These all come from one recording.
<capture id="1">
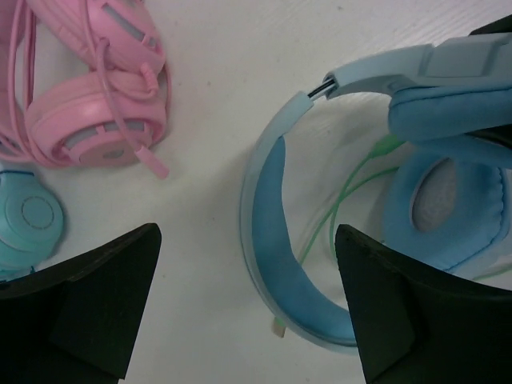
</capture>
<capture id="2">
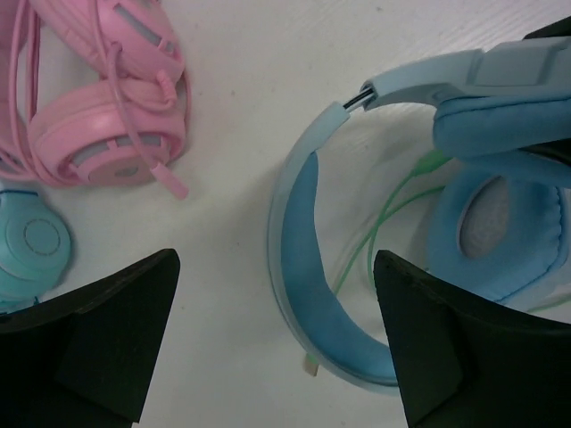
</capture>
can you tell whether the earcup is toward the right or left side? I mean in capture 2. Left.
